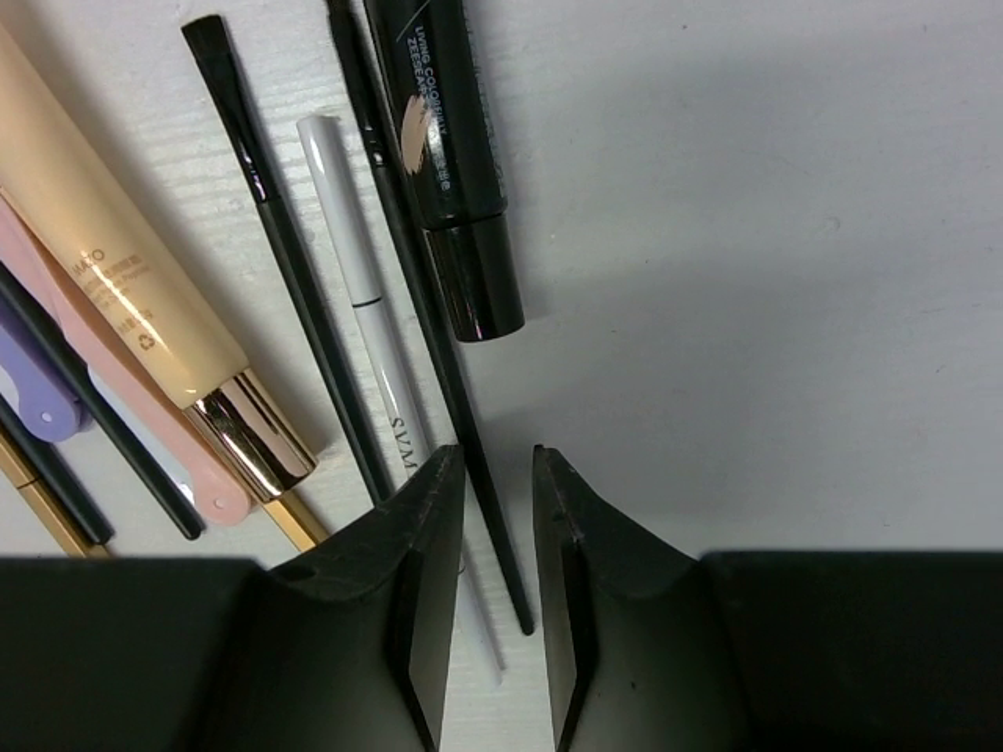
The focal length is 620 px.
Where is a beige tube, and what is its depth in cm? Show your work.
Location: (57, 184)
Edges: (89, 299), (163, 244)
Apparent size = sqrt((163 - 89)**2 + (299 - 244)**2) = 92 px
Real size ~ 1.9 cm
Depth = focal length * real size / apparent size = 620 * 1.9 / 92 = 12.8 cm
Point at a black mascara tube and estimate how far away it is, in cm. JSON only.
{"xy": [419, 35], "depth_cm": 10.4}
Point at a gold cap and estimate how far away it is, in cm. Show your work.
Location: (238, 419)
Edges: (216, 390), (290, 488)
Apparent size = sqrt((290 - 216)**2 + (488 - 390)**2) = 123 px
Real size ~ 2.8 cm
Depth = focal length * real size / apparent size = 620 * 2.8 / 123 = 14.1 cm
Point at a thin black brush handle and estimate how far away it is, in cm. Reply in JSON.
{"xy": [50, 337], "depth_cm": 14.8}
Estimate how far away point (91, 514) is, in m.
0.165
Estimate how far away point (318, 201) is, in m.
0.135
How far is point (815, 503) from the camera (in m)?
0.150
